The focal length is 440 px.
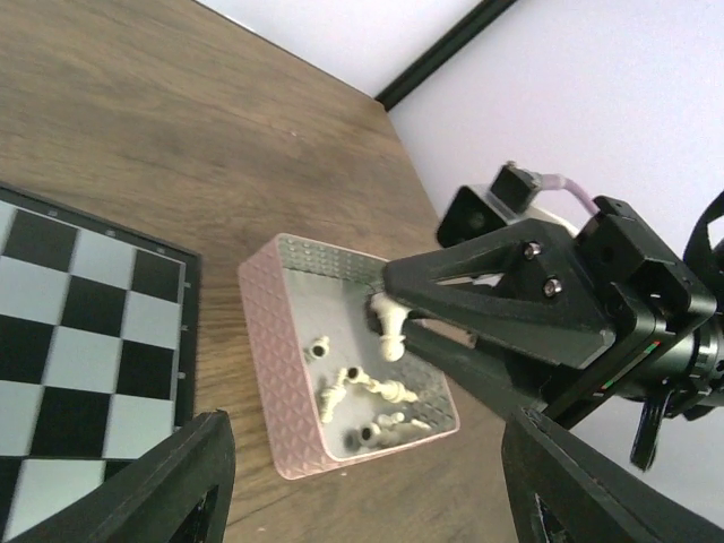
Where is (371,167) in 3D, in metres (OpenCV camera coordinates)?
(0.007, -0.157, 0.647)

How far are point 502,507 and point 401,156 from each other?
54.4 cm

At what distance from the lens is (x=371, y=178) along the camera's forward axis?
62.9 cm

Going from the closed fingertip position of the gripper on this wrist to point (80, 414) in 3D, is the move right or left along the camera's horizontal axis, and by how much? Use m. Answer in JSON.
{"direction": "left", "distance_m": 0.139}

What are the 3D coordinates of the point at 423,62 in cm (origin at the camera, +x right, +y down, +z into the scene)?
(10.4, -38.6, 80.1)

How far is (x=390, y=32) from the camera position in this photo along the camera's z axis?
72.4 centimetres

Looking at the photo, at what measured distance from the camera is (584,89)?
67.1 centimetres

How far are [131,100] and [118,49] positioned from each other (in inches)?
2.29

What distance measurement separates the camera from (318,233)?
1.529 feet

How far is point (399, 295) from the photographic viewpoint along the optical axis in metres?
0.157

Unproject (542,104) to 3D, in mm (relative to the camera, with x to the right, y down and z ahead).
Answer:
(283, -274, 707)

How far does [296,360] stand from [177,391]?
0.076 metres

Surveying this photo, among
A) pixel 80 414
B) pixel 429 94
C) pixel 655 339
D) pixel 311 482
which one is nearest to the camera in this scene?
pixel 655 339

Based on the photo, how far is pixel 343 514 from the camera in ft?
1.044

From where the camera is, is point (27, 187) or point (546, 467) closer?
point (546, 467)

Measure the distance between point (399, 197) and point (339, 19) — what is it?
28.1 cm

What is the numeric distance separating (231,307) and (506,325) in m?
0.235

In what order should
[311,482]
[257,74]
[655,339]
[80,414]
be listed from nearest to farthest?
[655,339] → [80,414] → [311,482] → [257,74]

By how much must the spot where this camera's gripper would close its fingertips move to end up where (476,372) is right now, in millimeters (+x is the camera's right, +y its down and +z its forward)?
(43, 4, 79)

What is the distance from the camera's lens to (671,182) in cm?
60.8

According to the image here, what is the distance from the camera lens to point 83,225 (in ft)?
0.851

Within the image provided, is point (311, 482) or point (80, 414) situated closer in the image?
point (80, 414)

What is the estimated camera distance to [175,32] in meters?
0.451

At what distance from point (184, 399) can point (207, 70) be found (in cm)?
35.6

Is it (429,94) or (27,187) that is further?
(429,94)

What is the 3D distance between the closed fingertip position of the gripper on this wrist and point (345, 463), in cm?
23.2

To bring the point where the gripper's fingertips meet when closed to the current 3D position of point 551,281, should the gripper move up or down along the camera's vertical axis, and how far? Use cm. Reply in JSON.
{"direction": "up", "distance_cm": 3.3}
